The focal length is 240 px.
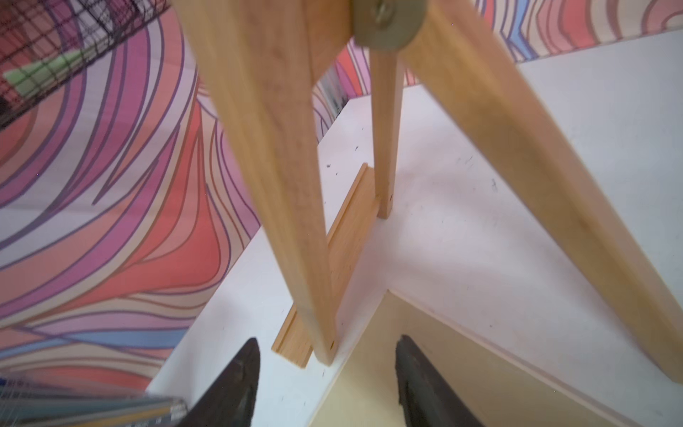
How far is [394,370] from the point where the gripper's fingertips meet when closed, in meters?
0.127

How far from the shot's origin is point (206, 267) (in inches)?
16.65

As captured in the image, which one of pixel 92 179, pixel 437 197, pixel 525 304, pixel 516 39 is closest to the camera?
pixel 525 304

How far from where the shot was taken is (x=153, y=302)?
0.367 meters

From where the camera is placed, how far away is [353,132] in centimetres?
44.9

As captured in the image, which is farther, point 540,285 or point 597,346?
point 540,285

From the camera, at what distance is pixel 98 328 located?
0.321 meters

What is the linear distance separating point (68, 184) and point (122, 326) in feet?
0.634

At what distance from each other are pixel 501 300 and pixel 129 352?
1.568 ft

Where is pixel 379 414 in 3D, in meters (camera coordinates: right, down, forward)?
(0.037, 0.140, 0.178)

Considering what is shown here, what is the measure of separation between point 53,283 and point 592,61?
2.232ft

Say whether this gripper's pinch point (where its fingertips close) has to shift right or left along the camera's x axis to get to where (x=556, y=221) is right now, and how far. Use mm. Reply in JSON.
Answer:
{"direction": "right", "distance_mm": 85}

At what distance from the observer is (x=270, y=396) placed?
0.746 feet

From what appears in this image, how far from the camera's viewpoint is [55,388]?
19.3 cm

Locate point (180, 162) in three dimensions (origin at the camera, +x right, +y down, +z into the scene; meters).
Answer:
(-0.229, -0.072, 0.367)

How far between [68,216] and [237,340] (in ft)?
0.808

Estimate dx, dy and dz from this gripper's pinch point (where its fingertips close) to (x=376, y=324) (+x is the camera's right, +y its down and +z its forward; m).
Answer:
(0.042, 0.044, 0.124)

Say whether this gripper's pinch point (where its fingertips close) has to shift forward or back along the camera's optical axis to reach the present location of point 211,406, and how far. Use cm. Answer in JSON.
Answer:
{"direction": "back", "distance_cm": 3.3}

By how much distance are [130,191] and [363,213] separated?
1.044 ft

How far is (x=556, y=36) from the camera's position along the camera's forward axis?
0.322 meters

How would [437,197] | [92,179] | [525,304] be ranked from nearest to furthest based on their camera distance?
[525,304]
[437,197]
[92,179]

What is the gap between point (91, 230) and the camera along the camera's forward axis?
304mm

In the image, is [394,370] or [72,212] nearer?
[394,370]

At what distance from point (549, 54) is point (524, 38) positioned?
4.0cm

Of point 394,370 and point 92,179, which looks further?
point 92,179

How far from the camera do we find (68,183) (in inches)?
11.17

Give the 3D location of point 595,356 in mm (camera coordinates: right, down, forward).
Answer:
(162, 81, 146)
